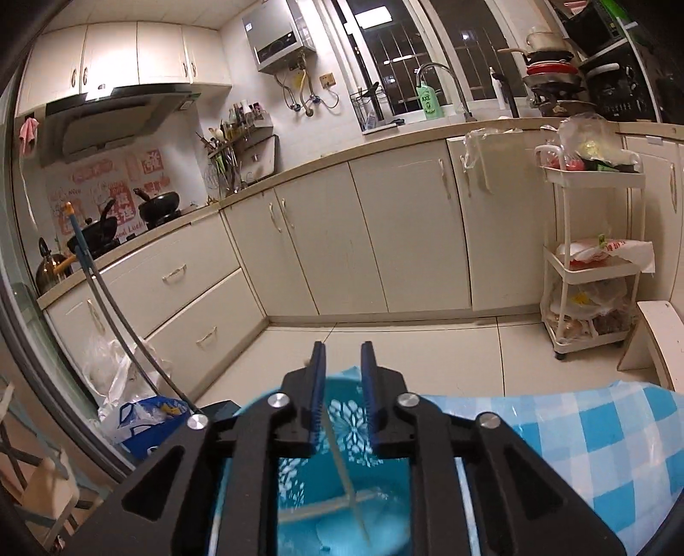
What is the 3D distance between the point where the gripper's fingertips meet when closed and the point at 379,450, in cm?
6.5

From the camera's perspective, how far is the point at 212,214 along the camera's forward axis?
120.4 centimetres

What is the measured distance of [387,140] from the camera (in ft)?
2.69

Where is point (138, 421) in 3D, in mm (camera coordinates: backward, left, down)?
(-424, 495, 324)

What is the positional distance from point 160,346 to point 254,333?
0.59m

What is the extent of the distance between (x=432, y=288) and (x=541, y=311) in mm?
467

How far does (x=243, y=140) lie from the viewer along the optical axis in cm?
145.5

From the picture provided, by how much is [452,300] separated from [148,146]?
206.5 cm

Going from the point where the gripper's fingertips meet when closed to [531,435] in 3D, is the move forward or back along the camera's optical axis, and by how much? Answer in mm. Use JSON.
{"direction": "forward", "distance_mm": 67}

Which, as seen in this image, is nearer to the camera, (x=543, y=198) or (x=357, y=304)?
(x=543, y=198)

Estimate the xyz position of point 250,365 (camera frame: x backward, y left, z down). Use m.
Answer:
(-1.221, 0.469, 0.398)

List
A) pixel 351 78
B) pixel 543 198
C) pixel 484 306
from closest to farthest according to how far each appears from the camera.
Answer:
pixel 543 198
pixel 484 306
pixel 351 78

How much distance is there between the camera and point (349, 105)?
1.26m

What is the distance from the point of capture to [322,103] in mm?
1294

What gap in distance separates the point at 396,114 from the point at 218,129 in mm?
1236

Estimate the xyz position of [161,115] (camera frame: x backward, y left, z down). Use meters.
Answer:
(-1.079, 1.143, -1.073)

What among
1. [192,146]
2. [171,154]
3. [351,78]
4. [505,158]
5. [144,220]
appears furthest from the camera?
[192,146]

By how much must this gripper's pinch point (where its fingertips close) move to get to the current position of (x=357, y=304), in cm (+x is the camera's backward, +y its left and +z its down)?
(-110.4, -6.2, 4.9)

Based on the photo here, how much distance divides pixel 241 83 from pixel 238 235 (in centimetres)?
119.3

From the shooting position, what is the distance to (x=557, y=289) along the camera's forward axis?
688 millimetres

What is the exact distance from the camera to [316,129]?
4.573ft

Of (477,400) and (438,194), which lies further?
(438,194)

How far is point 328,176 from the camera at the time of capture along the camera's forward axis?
38.29 inches

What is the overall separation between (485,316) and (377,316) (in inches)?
19.68

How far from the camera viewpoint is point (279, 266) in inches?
50.86

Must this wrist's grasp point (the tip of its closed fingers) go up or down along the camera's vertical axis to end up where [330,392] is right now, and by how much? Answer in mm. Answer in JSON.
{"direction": "down", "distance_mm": 37}

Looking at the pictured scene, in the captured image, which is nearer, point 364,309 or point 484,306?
point 484,306
